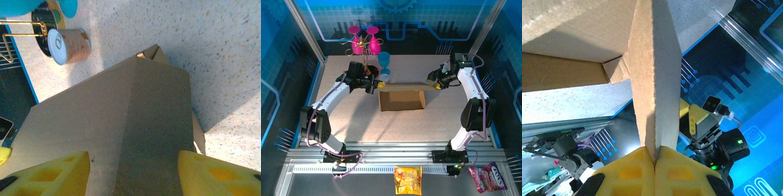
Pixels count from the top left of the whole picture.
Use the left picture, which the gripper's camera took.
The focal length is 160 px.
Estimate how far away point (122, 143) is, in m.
0.10
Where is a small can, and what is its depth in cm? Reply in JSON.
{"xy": [68, 45], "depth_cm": 32.2}
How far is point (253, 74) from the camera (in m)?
0.19
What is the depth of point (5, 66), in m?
0.71
